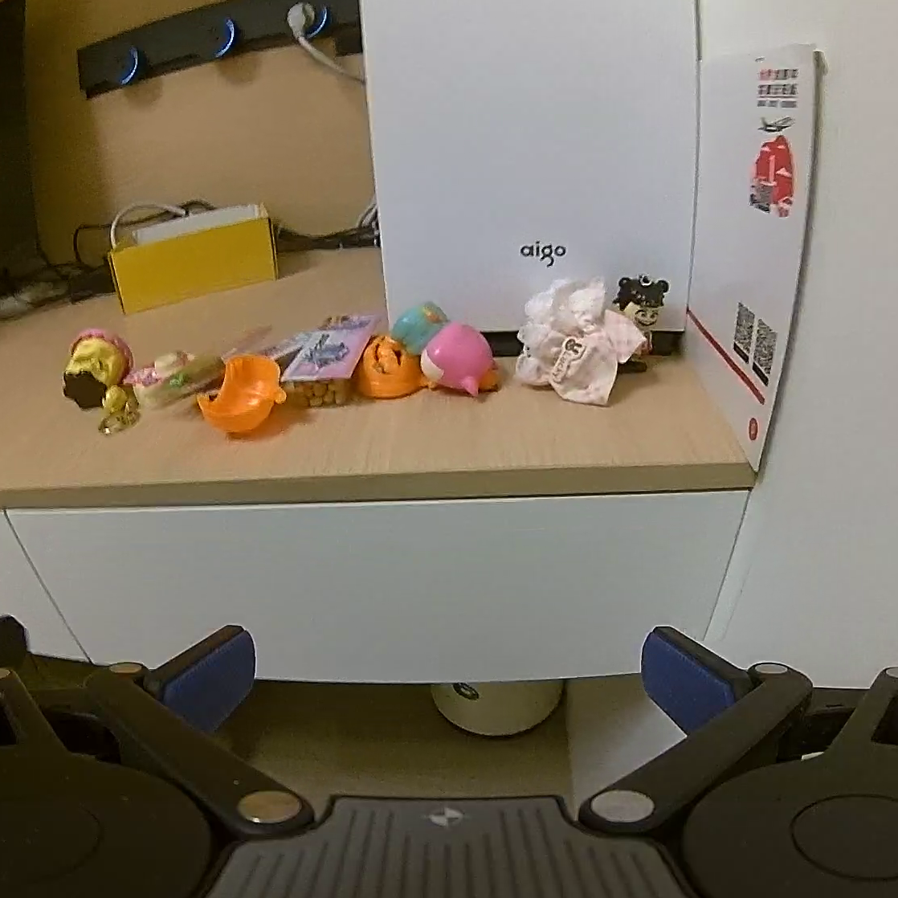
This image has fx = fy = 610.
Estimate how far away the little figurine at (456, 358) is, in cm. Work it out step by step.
Physical size ≈ 3.7 cm
Edge pixels: (429, 341), (485, 377)
Size in pixels = √((485 - 429)² + (377 - 341)²) = 67 px
Distance = focal length · physical size / size in pixels = 610 · 3.7 / 67 = 33.7 cm
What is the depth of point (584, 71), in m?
0.263
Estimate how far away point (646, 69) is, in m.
0.257
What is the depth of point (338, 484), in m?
0.290
